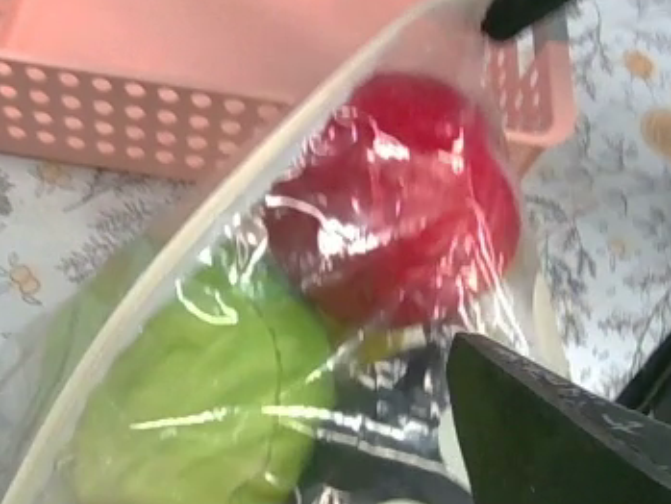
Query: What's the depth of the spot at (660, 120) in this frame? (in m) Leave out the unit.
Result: 0.511
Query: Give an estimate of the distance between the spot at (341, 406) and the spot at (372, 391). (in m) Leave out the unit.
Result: 0.009
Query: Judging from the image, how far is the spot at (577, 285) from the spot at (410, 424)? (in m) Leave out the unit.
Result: 0.255
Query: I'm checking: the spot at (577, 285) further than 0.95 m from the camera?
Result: nope
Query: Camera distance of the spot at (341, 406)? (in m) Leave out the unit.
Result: 0.200
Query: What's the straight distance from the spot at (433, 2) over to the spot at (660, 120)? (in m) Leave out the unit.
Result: 0.330
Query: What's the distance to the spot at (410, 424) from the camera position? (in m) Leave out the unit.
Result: 0.205
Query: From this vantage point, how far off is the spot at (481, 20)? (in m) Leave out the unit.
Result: 0.238
